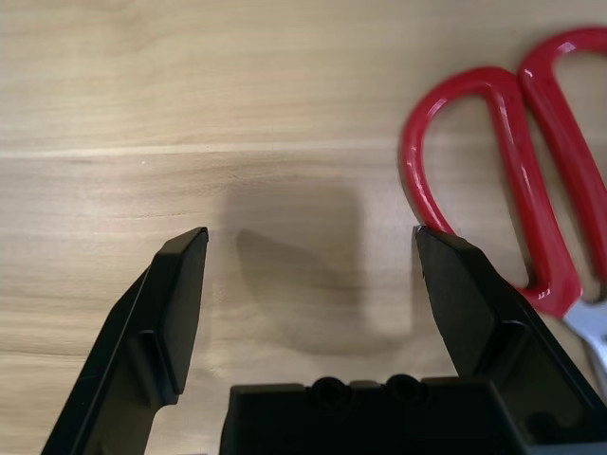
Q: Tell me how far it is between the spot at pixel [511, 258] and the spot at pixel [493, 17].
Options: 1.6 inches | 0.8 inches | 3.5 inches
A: 3.5 inches
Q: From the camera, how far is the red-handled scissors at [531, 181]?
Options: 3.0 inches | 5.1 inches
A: 5.1 inches
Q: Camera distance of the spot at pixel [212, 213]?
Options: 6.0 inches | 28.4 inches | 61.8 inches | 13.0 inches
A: 6.0 inches
